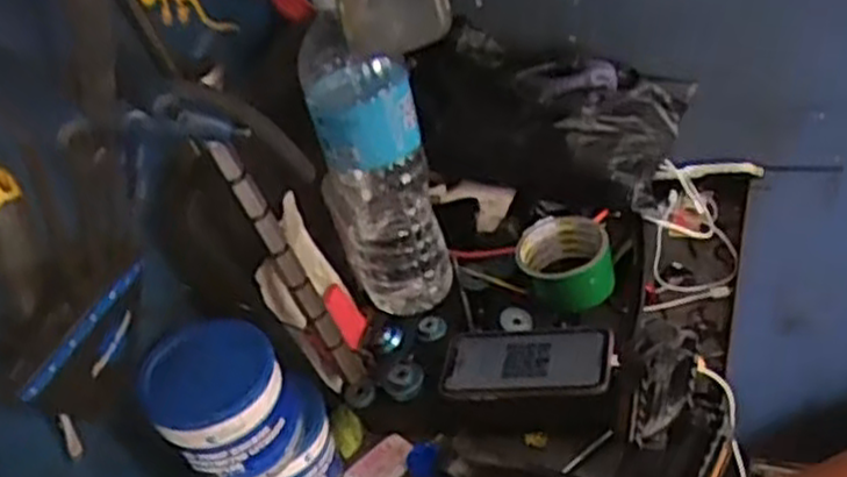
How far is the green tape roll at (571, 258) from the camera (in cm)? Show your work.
Endpoints: (515, 263), (614, 263)
Real span ≈ 9.4 cm
Span in the image = 614 - 515 = 99 px
Focal length ≈ 860 px
Distance from the camera = focal length · real span / span in the image = 860 · 9.4 / 99 = 81.7 cm
